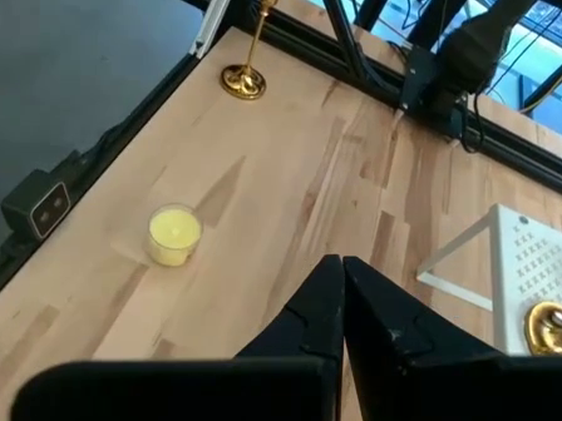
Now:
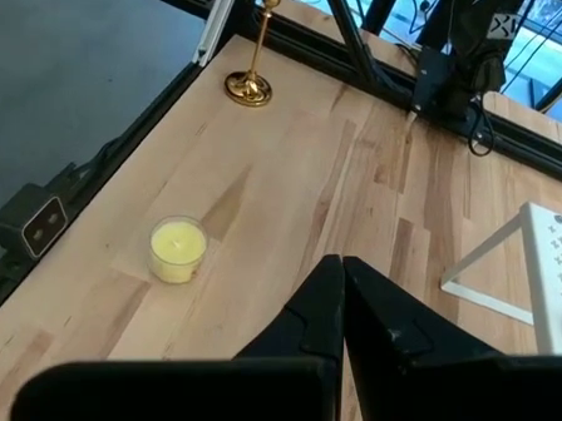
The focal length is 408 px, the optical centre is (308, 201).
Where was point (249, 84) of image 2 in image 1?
[244, 78]
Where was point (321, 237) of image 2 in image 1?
[308, 227]
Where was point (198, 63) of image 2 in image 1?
[196, 54]
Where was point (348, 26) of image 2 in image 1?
[341, 25]
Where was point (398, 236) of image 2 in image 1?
[379, 228]
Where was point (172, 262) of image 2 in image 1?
[169, 247]
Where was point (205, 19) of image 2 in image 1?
[203, 10]
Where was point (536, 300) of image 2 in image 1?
[496, 292]
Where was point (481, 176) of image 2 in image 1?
[461, 174]
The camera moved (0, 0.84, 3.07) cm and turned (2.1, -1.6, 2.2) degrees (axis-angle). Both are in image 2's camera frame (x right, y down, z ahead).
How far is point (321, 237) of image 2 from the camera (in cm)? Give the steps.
Match in image 1: (308, 227)
Lens distortion: small
Corrected for the turn = (308, 227) rotated by (-2.1, 1.6, -2.2) degrees = (321, 242)
Parallax in y = 242 - 237 = 5 px, too small to triangulate
Depth by eye: about 46.1 cm
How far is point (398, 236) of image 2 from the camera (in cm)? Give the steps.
Match in image 1: (379, 228)
Lens distortion: small
Corrected for the turn = (379, 228) rotated by (-2.1, 1.6, -2.2) degrees = (392, 240)
Parallax in x = 392 - 398 = -6 px, too small to triangulate
Depth by eye: about 49.5 cm
